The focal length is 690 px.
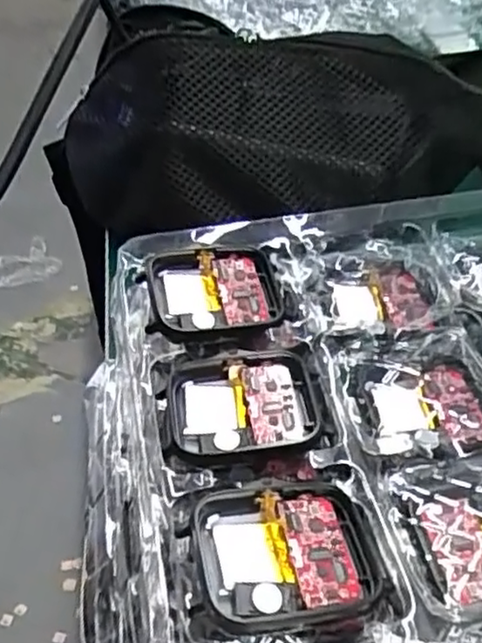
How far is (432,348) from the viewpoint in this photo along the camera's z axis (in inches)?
9.09

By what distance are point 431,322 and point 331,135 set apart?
0.18m

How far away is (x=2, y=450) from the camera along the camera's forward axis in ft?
3.83

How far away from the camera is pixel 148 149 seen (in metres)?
0.40

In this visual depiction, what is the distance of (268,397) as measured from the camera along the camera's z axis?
207 mm

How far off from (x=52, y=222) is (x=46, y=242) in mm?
57

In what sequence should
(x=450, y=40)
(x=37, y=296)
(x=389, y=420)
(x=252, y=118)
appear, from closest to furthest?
(x=389, y=420), (x=252, y=118), (x=450, y=40), (x=37, y=296)

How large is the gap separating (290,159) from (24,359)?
3.392 feet

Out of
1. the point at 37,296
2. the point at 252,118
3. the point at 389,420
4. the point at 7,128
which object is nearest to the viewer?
the point at 389,420

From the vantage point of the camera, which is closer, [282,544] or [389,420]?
[282,544]

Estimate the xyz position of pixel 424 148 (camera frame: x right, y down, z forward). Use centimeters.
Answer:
(10.5, -9.8, 40.6)

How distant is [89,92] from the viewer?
0.45m

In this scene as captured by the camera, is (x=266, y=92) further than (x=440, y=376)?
Yes

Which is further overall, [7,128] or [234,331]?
[7,128]

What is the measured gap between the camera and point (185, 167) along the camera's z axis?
38.7 centimetres

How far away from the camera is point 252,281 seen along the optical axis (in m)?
0.24

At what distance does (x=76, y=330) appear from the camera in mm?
1356

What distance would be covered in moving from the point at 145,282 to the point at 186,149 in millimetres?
164

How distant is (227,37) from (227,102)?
1.48 inches

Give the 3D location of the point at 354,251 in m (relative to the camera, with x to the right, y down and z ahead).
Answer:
(0.043, -0.026, 0.264)

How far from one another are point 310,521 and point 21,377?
1.18 metres

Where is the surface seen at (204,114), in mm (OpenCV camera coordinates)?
(-20, -113, 390)

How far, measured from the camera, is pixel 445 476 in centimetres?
19.3
